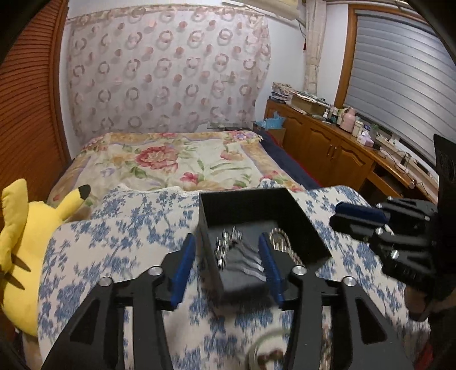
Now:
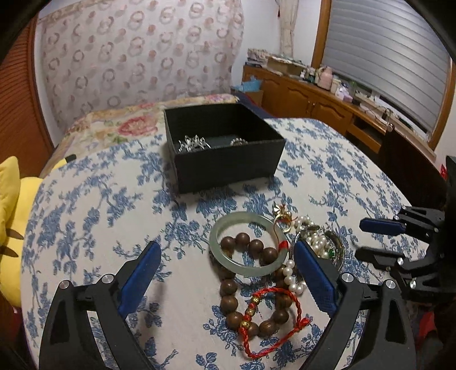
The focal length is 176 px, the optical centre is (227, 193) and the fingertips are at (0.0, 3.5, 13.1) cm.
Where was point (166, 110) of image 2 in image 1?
[201, 193]
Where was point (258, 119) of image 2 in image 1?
[302, 213]
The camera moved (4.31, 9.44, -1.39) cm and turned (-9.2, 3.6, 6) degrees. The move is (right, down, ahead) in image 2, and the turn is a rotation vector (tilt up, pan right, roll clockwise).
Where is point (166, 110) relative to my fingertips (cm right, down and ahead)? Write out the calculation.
Match in image 1: (201, 193)
Lens distortion: too large to triangulate
Depth by eye: about 22.6 cm
Right of the camera: about -9.0 cm
Down from the camera: about -12.2 cm
Offset = (right, down, depth) - fingertips = (-9.0, -12.2, 22.6) - (0.0, 3.5, 13.1) = (-9.0, -15.7, 9.5) cm
Between the fingers? no
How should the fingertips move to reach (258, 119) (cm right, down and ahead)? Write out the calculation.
Match in image 1: (302, 213)
Lens distortion: too large to triangulate
Depth by eye: about 23.2 cm
Right of the camera: about 4.4 cm
Down from the camera: about -10.5 cm
Offset = (right, down, depth) - fingertips = (4.4, -10.5, 23.2) - (0.0, 3.5, 13.1) = (4.4, -14.0, 10.1) cm
Between the fingers? no
